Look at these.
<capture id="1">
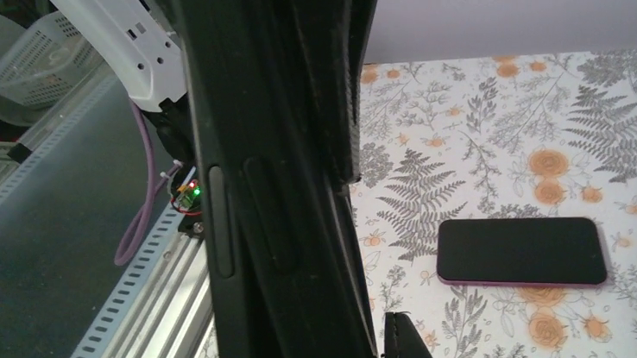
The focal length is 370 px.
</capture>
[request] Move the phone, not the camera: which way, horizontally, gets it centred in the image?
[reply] left
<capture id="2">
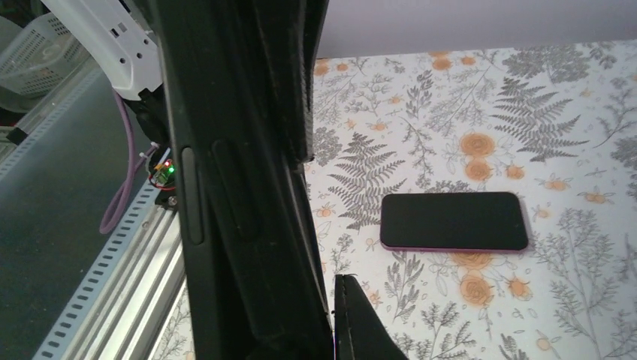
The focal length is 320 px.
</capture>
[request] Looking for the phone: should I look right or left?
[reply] right
